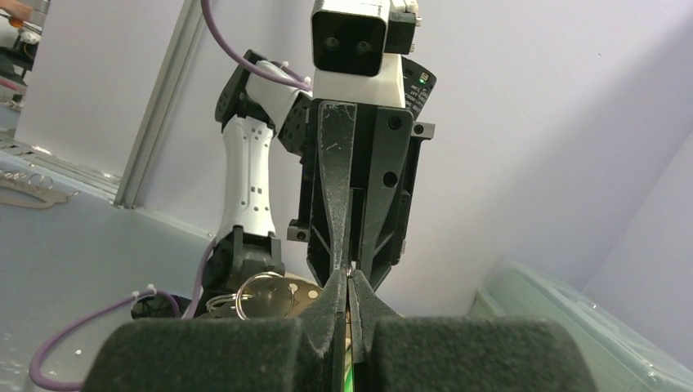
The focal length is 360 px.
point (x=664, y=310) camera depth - 69.9 centimeters
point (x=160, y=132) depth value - 67.3 centimeters
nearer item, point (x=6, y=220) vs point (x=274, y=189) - Point (x=6, y=220)
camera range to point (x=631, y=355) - 49.3 centimeters
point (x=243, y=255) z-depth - 42.1 centimeters
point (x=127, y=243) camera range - 57.4 centimeters
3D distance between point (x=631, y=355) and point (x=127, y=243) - 77.8 centimeters
